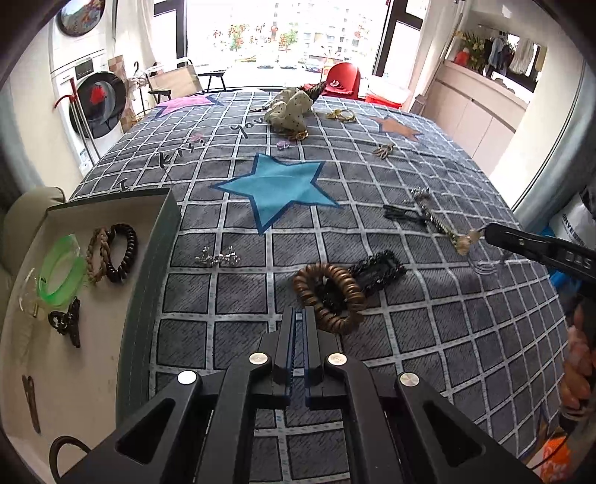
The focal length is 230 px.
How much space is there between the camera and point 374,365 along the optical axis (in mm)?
140

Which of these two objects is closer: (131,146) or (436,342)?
(436,342)

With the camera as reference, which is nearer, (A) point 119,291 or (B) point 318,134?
(A) point 119,291

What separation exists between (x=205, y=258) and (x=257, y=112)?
1.086 feet

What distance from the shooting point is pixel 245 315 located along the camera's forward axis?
15.2 centimetres

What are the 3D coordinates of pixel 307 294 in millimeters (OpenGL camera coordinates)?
(5, -28, -161)

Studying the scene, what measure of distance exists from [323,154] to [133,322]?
282mm

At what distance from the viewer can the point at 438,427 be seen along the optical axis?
44 mm

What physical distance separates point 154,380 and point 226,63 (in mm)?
2240

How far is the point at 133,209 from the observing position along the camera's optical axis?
17.1 centimetres

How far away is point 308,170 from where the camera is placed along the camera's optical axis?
0.845 ft

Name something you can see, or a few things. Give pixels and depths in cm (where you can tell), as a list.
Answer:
- grey checked blanket [409, 298]: 17.3 cm
- washing machine [89, 108]
- clear plastic hair clip [484, 257]
- brown spiral hair tie [327, 298]
- shallow tray [111, 357]

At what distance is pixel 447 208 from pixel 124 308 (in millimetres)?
365

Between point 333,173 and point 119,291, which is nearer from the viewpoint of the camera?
point 119,291

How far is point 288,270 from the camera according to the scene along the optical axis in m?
0.178

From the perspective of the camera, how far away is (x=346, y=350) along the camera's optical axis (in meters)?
0.146

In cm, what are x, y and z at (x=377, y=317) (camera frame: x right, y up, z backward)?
(5.8, -4.7, -16.2)

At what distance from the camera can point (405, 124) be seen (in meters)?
0.429
